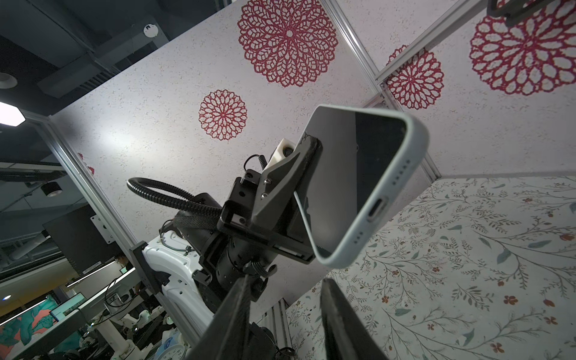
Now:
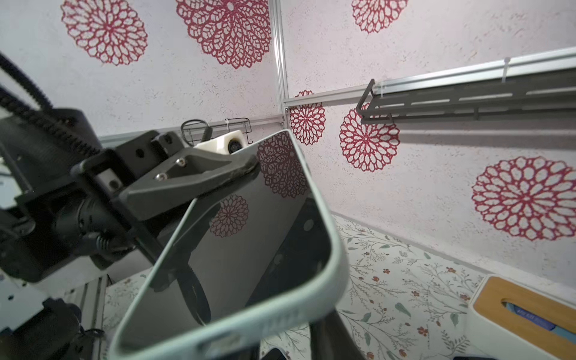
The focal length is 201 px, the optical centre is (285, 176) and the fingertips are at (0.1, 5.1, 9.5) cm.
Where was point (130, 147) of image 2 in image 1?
[235, 194]
